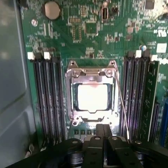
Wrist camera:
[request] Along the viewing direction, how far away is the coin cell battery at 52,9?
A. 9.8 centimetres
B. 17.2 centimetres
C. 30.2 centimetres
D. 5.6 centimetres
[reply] B. 17.2 centimetres
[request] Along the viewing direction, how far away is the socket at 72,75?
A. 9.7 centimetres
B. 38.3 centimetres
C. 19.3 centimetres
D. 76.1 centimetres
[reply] C. 19.3 centimetres
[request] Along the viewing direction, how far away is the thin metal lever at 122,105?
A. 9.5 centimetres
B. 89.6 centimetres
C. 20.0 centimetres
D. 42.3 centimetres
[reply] C. 20.0 centimetres
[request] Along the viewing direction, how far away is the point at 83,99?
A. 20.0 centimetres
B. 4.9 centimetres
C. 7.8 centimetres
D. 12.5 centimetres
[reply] A. 20.0 centimetres
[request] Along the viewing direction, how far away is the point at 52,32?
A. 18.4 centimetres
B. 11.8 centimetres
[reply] A. 18.4 centimetres
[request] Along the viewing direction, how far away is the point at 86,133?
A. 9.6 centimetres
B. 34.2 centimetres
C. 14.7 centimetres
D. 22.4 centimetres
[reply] D. 22.4 centimetres
